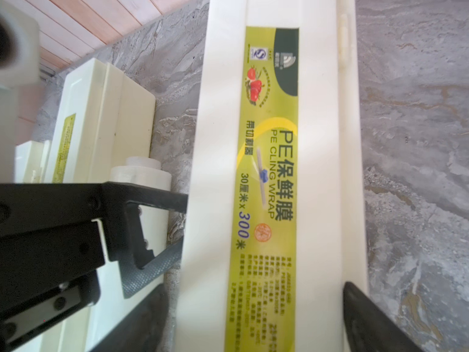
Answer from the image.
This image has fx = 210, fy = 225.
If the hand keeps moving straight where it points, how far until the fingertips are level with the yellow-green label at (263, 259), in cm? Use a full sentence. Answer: For the fingertips to be even with the yellow-green label at (263, 259), the arm must advance 0.7 cm.
